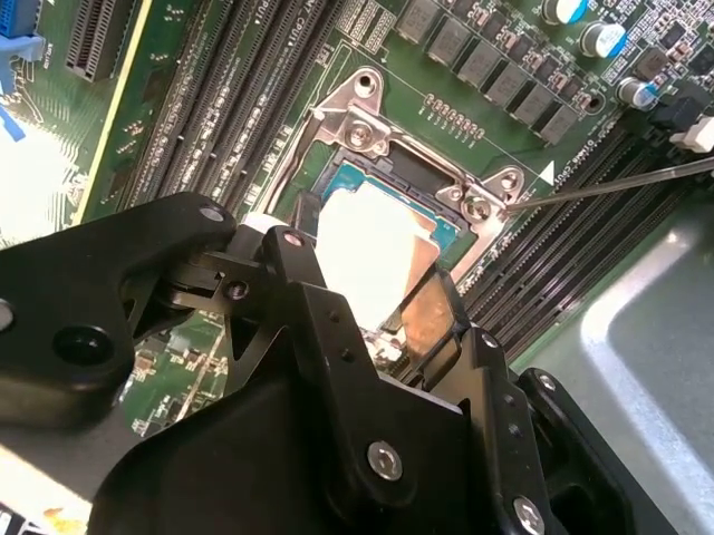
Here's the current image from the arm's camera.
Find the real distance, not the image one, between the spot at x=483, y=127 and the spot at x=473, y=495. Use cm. My estimate is 10.3 cm.
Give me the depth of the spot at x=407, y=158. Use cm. 13.7 cm from the camera.
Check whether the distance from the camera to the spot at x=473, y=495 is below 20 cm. Yes
